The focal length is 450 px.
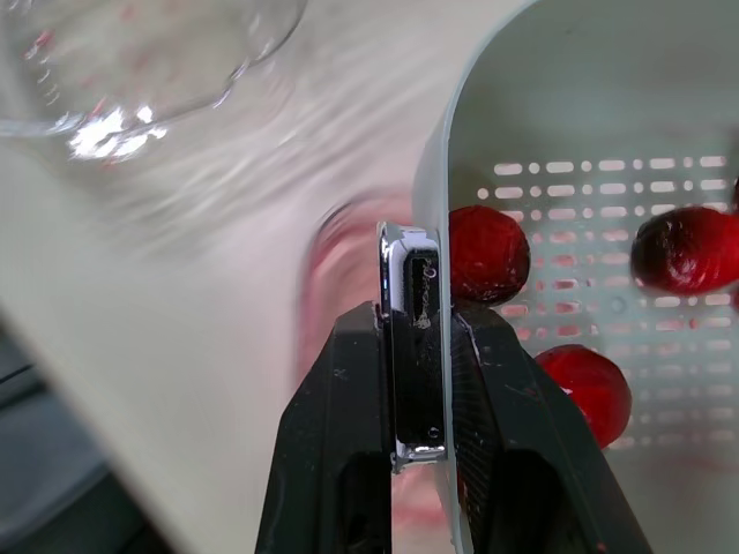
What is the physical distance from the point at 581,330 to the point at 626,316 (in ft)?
0.052

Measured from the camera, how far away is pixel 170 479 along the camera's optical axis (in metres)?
0.219

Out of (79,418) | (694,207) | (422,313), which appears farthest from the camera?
(79,418)

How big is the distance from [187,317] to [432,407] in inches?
7.26

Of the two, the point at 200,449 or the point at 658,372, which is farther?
the point at 200,449

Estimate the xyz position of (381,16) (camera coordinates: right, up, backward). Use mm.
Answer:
(7, 153, -265)

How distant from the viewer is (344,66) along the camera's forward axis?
25.6cm

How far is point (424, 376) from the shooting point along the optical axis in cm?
7.7

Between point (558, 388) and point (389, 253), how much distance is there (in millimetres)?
34

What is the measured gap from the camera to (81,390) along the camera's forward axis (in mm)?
219

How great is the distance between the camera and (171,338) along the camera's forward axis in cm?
22.7

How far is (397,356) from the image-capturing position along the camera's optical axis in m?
0.077

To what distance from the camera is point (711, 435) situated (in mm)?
142

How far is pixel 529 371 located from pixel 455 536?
0.105 ft

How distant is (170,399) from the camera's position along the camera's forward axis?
0.733 ft

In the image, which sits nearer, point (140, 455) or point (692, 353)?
point (692, 353)

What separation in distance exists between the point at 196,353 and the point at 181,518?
0.079 metres

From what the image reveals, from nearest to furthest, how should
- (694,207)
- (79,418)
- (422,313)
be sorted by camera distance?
(422,313) < (694,207) < (79,418)

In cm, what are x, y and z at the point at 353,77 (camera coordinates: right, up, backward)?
(-0.9, 11.3, -25.7)

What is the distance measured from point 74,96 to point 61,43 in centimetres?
3.0

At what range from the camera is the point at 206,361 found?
8.97 inches

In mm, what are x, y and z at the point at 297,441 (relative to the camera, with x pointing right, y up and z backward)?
(-10, -22, -60)
